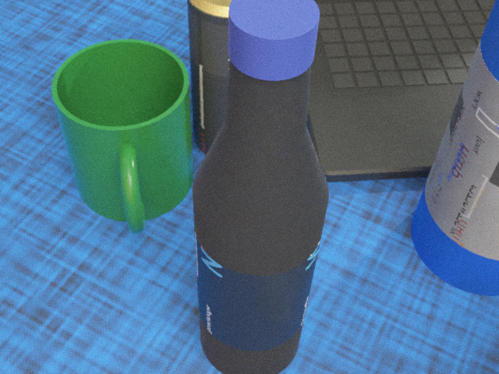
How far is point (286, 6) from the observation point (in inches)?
8.55

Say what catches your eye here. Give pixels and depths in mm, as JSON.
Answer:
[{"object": "mug", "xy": [125, 99], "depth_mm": 464}]

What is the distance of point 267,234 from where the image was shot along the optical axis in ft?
0.871

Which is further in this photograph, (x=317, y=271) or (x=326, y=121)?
(x=326, y=121)

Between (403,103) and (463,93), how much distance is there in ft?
0.527

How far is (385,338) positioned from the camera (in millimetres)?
395

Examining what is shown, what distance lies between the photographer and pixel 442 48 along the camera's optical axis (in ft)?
1.812

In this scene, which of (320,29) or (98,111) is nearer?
(98,111)

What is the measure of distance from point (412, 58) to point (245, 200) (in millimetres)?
336

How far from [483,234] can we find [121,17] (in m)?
0.372

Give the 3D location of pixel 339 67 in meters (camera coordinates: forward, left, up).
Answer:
(0.532, -0.073, 0.097)

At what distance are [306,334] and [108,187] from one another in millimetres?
154

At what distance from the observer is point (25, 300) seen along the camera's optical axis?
1.323ft

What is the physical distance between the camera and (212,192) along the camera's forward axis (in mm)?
267

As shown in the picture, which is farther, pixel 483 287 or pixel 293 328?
pixel 483 287

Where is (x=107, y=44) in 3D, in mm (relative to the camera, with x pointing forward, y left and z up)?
(424, 92, 92)

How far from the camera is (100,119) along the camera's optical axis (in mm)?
467

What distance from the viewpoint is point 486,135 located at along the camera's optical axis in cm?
33.3
